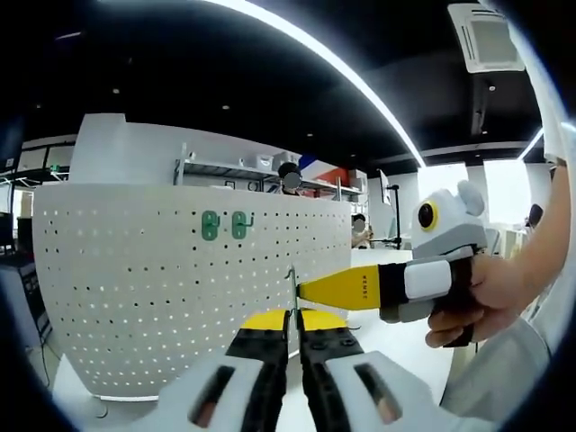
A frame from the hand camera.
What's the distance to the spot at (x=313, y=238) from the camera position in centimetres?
About 42.2 cm.
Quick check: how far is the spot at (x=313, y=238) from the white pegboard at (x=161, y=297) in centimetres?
About 32.4 cm.
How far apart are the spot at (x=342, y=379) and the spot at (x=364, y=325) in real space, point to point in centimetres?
About 55.9 cm.
